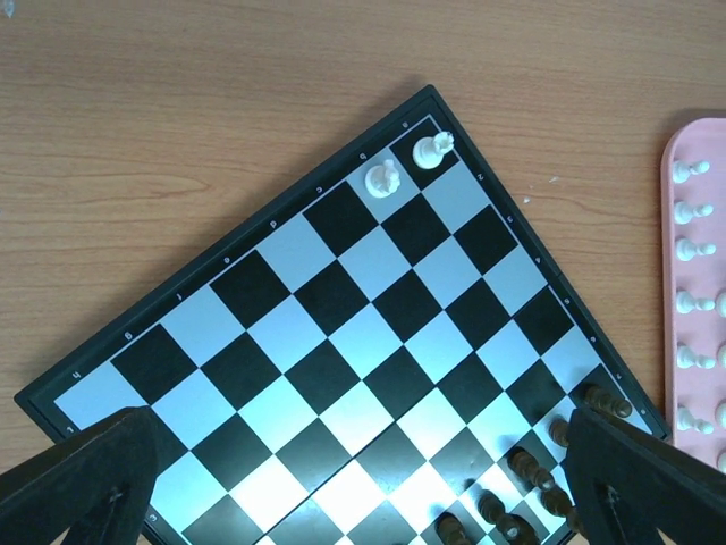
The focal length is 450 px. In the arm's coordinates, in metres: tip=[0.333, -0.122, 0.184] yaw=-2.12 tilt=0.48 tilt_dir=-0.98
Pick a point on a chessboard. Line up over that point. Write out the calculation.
Chessboard: at (346, 369)
Going straight down, the gripper lands at: (303, 337)
Gap right in the picture: about 0.025 m
Gap up in the picture: about -0.019 m
Picture right, in the arm's axes = (cos(yaw), sin(yaw)) = (cos(-2.12), sin(-2.12)) = (-0.522, -0.853)
Picture up, in the arm's axes = (-sin(yaw), cos(yaw)) = (0.853, -0.522)
Move = gap right * picture right + gap up * picture up = 0.025 * (-0.522, -0.853) + (-0.019) * (0.853, -0.522) = (-0.029, -0.011) m
Goal = tip + move = (0.333, -0.122) + (-0.029, -0.011) = (0.304, -0.133) m
Length of the move = sqrt((-0.029)^2 + (-0.011)^2) = 0.031 m
Lined up before the move (within 0.02 m)? 0.031 >= 0.02, so no
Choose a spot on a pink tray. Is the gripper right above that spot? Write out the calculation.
Pink tray: at (697, 388)
Going straight down, the gripper lands at: (303, 337)
Gap right in the picture: about 0.284 m
Gap up in the picture: about -0.048 m
Picture right, in the arm's axes = (cos(yaw), sin(yaw)) = (cos(-2.12), sin(-2.12)) = (-0.522, -0.853)
Picture up, in the arm's axes = (-sin(yaw), cos(yaw)) = (0.853, -0.522)
Move = gap right * picture right + gap up * picture up = 0.284 * (-0.522, -0.853) + (-0.048) * (0.853, -0.522) = (-0.189, -0.217) m
Goal = tip + move = (0.333, -0.122) + (-0.189, -0.217) = (0.144, -0.339) m
Length of the move = sqrt((-0.189)^2 + (-0.217)^2) = 0.288 m
Lined up (within 0.02 m)? 0.288 >= 0.02, so no
